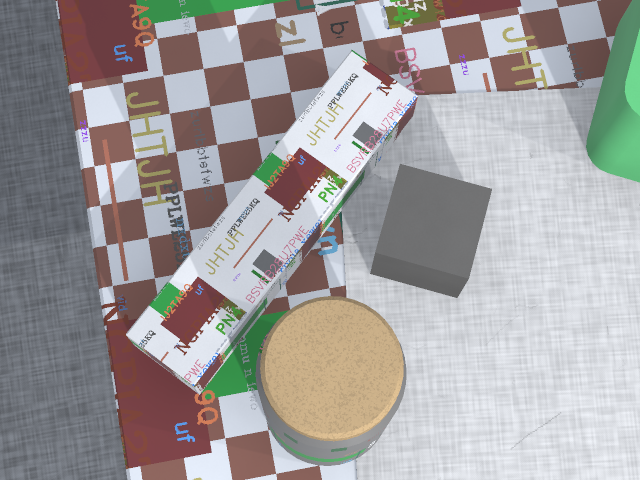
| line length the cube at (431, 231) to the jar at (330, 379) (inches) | 5.2 |
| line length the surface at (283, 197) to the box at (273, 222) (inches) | 0.6 |
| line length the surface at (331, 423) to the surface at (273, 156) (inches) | 7.1 |
